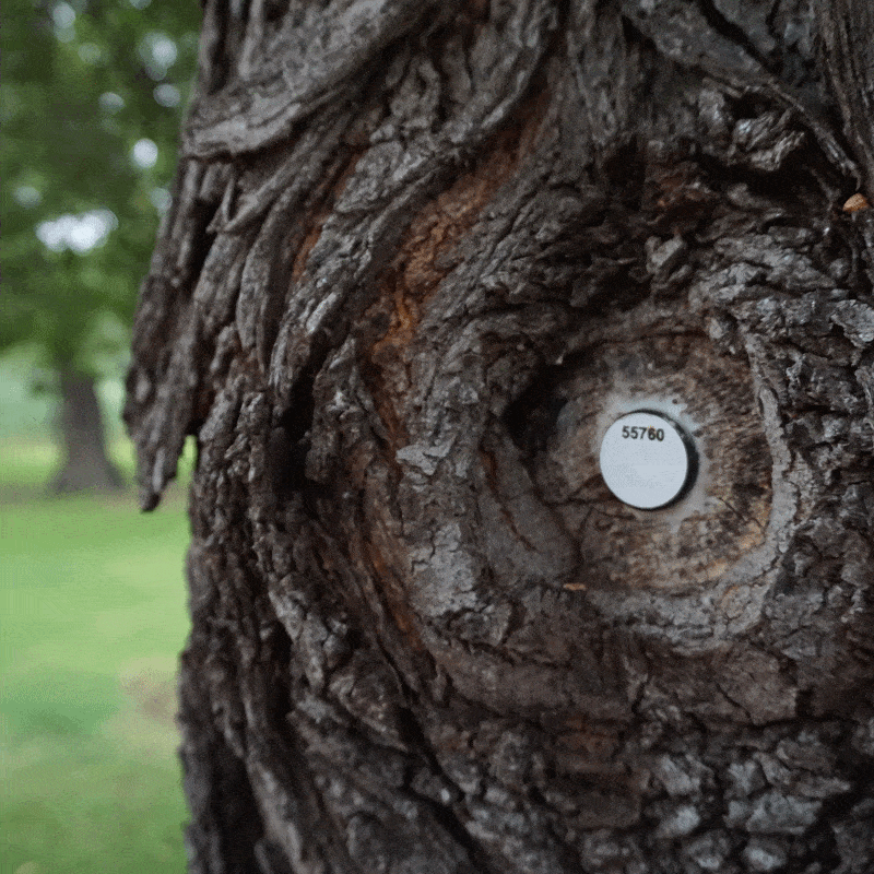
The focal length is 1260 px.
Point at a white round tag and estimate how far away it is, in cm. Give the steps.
Pixel: (646, 460)
Opposite edges: (622, 417), (670, 503)
Apparent span = √((670 − 622)² + (503 − 417)²) = 98 px
True span ≈ 3.0 cm
Distance from the camera = focal length × true span / apparent span = 1260 × 3.0 / 98 = 38.6 cm
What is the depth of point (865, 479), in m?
0.370
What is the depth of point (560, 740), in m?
0.391
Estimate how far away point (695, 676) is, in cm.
38.4
